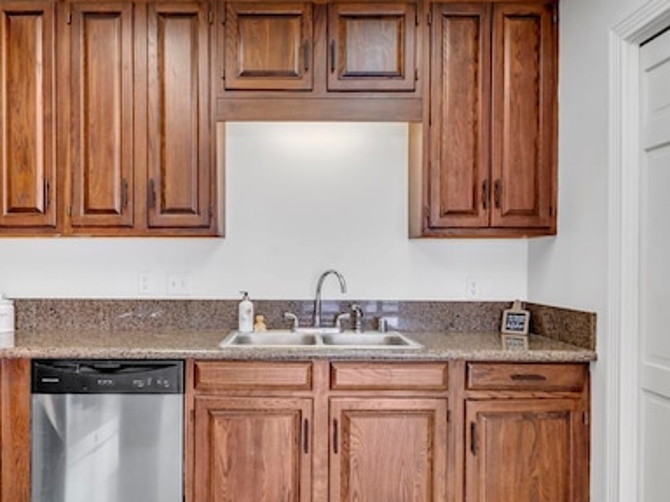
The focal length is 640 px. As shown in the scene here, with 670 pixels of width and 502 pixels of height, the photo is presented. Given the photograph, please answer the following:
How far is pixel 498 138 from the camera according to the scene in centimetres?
284

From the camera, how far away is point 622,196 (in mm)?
2336

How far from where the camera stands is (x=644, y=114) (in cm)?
230

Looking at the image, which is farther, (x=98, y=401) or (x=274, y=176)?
(x=274, y=176)

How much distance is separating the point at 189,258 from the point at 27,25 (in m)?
1.25

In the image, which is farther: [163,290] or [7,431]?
[163,290]

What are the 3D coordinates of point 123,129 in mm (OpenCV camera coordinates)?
(-928, -528, 2741)

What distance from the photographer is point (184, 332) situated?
2.97 meters

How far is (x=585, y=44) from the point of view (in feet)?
8.56

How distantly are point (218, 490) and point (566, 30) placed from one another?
2.38 m

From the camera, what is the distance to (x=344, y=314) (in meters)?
3.10

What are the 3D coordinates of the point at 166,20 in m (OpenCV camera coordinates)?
(-0.74, -1.01, 2.77)

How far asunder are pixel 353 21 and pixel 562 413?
6.05 feet

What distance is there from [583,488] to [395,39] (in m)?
2.01

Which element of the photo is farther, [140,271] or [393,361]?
[140,271]

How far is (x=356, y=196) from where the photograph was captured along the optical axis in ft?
10.3

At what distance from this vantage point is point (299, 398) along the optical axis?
248 centimetres

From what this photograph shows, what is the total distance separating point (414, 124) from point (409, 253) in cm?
62

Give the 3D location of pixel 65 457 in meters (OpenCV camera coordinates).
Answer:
(-1.06, 0.81, 2.42)

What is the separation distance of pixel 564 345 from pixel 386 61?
1.42 metres

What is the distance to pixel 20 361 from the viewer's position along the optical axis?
8.01 ft
